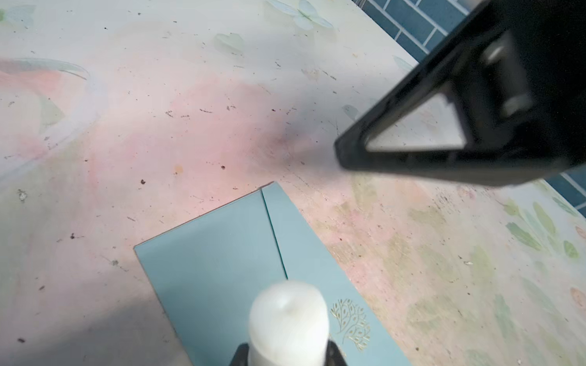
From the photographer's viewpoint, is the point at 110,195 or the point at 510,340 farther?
the point at 510,340

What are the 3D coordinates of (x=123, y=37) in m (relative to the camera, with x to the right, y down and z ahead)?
(-0.160, -0.128, 0.253)

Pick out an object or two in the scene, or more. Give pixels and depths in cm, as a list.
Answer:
- small gold emblem [352,323]: 17.3 cm
- white glue stick [287,327]: 6.6 cm

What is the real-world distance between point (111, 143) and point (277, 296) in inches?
6.90

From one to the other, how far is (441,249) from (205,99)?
0.859ft

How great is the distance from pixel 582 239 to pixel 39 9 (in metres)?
0.690

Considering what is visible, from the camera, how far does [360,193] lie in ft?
0.831

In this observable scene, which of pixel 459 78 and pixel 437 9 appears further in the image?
pixel 437 9

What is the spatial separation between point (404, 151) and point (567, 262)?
37.7 cm

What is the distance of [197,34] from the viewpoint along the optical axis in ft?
0.992

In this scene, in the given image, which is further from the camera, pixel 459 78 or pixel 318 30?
pixel 318 30

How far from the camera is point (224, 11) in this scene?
1.173 feet

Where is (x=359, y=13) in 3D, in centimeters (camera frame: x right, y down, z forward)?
(13.5, -32.3, 57.0)

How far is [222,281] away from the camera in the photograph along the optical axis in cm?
15.7

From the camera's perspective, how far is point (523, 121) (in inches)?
3.84

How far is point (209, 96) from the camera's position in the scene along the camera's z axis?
25.1 centimetres

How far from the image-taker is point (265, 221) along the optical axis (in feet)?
0.635

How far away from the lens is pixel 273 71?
0.319m
